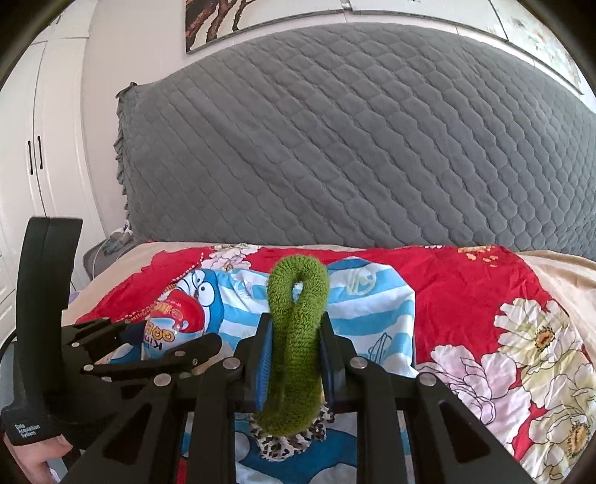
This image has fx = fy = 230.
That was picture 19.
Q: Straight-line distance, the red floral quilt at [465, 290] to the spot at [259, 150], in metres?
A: 0.405 m
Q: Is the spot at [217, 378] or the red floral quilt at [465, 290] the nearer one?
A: the spot at [217, 378]
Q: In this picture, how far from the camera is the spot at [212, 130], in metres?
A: 0.405 m
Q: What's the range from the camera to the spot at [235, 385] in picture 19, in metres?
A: 0.069 m
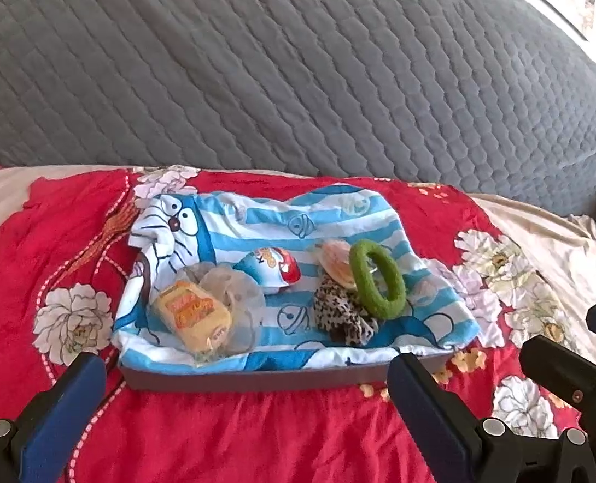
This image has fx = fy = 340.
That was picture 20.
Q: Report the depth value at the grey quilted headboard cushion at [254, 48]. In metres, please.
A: 0.474 m
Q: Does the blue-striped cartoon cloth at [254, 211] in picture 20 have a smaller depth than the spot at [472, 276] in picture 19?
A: no
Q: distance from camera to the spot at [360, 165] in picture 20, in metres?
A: 0.607 m
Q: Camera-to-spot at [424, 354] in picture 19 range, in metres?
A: 0.170 m
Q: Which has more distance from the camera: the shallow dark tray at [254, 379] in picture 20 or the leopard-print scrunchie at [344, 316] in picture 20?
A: the leopard-print scrunchie
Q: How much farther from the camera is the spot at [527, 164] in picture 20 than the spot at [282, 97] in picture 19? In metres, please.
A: 0.317 m
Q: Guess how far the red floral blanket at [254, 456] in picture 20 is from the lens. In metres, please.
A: 0.199 m
